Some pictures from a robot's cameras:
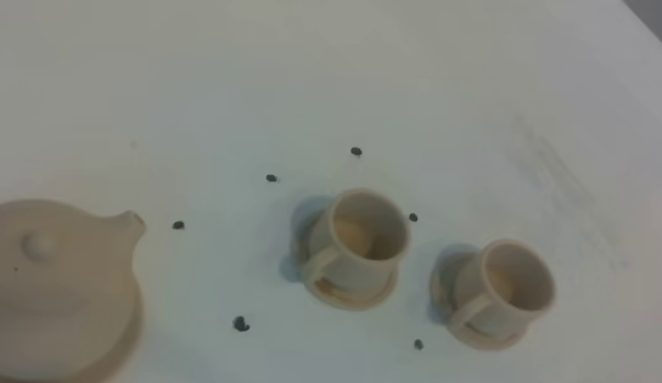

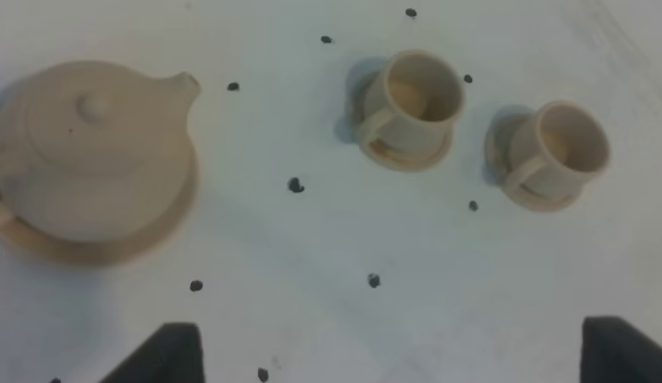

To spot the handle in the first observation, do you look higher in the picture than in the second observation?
No.
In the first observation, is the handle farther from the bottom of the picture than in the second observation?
No.
